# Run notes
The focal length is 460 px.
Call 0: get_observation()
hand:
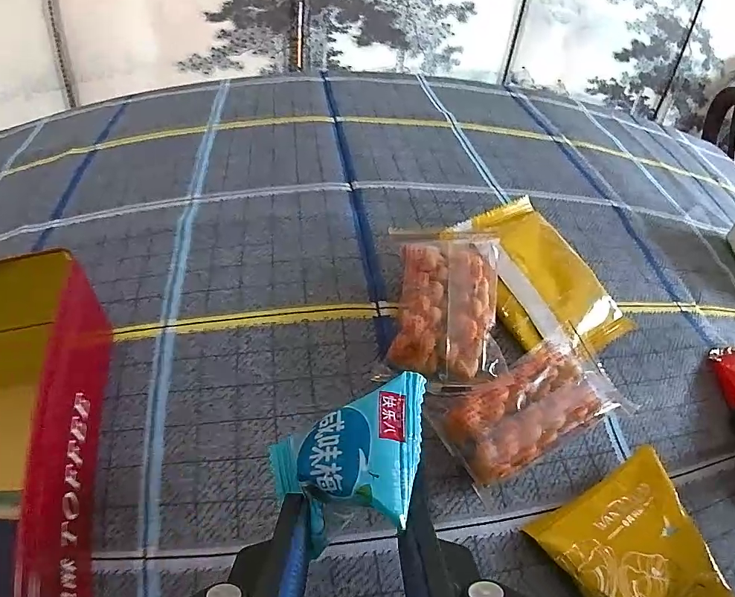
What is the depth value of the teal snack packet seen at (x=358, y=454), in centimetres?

10.0 centimetres

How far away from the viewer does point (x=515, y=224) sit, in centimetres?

24.6 centimetres

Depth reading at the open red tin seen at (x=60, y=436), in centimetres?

12.5 centimetres

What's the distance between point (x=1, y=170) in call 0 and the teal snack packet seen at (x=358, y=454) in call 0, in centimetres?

43.2 centimetres

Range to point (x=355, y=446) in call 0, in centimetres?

10.1 centimetres

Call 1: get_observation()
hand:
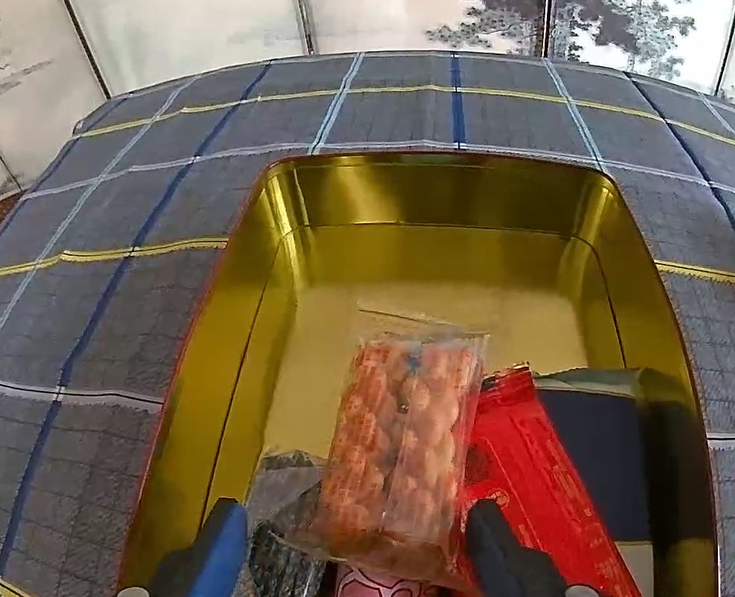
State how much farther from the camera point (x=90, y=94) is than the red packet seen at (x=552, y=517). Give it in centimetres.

78.6 centimetres

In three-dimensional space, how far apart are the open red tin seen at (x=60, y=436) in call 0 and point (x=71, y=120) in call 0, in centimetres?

40.1 centimetres

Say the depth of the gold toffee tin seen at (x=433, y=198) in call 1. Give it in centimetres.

23.5 centimetres

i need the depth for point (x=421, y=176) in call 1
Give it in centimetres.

22.6 centimetres

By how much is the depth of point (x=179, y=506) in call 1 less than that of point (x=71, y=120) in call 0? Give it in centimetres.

24.1 centimetres

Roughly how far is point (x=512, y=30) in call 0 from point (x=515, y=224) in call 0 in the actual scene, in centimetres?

91.2 centimetres

